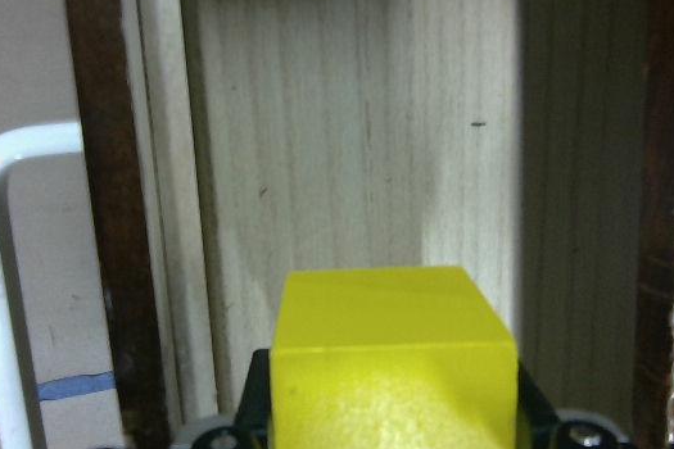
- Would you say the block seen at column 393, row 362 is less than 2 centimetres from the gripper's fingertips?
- no
